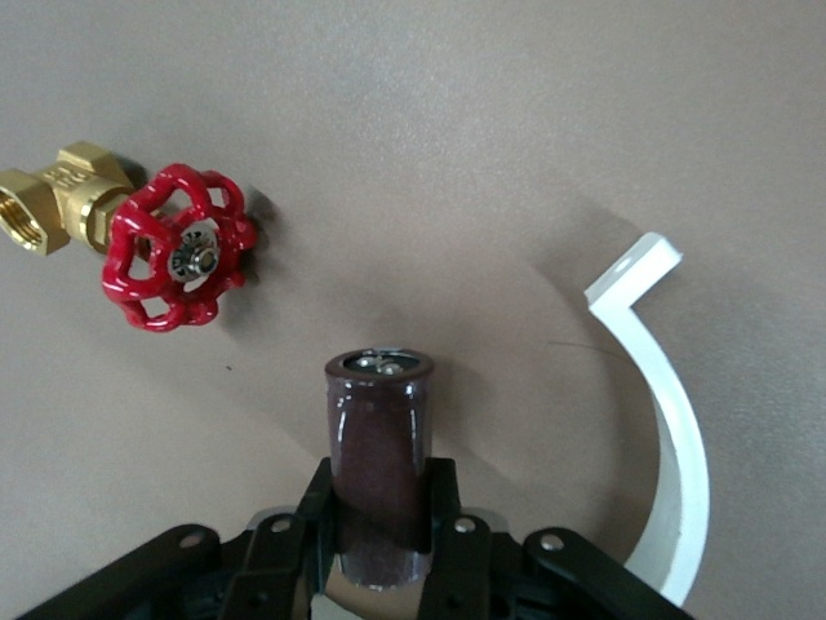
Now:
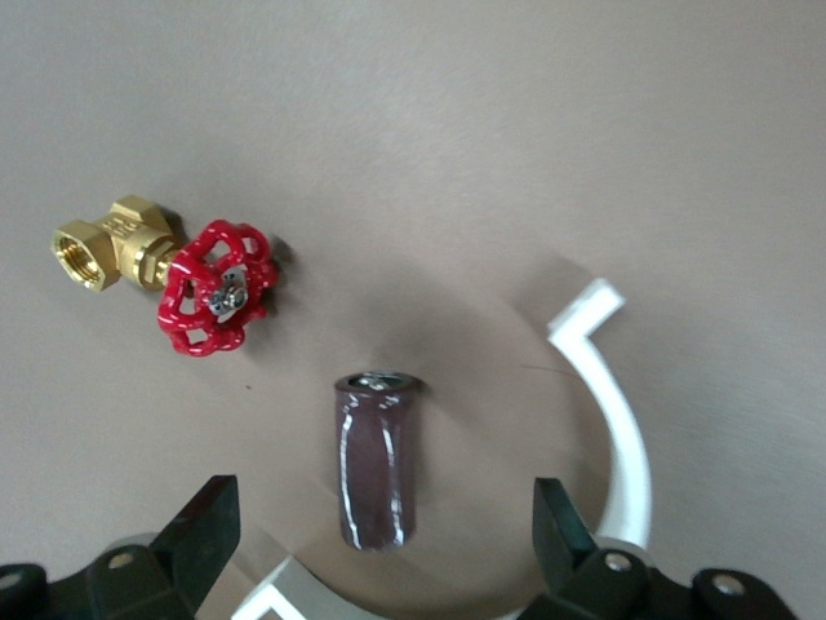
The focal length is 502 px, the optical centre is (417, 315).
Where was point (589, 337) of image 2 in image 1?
[632, 307]
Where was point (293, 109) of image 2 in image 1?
[271, 31]
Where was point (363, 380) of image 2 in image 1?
[363, 361]
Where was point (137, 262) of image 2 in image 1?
[83, 219]
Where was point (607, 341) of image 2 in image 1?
[654, 311]
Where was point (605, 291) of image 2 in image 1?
[658, 248]
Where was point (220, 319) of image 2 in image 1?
[186, 287]
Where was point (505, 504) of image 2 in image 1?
[528, 504]
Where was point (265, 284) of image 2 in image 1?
[241, 246]
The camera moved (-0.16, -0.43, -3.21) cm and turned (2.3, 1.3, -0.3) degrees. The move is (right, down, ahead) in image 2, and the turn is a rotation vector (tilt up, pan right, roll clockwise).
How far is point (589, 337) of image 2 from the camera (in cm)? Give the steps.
Match in image 1: (632, 307)
Lens distortion: small
With the camera's turn undone = (632, 307) rotated by (-2.3, -1.3, 0.3) degrees = (619, 328)
Parallax in x = 619 - 589 = 30 px
Pixels from centre = 619 - 417 = 202 px
Depth = (focal length · move right - pixels from centre · move ahead) / parallax = (502 · (-0.16) - 202 · (-3.21)) / 30 = (-80.32 - (-648.42)) / 30 = 568.1 / 30 = 18.9 cm
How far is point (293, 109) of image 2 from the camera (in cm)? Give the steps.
Match in image 1: (271, 31)
Lens distortion: small
With the camera's turn undone = (271, 31) rotated by (-2.3, -1.3, 0.3) degrees = (263, 54)
Parallax in y = 54 - 109 = -55 px
Pixels from centre = 54 - 315 = -261 px
Depth = (focal length · move down - pixels from centre · move ahead) / parallax = (502 · (-0.43) - (-261) · (-3.21)) / (-55) = (-215.86 - 837.81) / (-55) = -1053.67 / (-55) = 19.2 cm
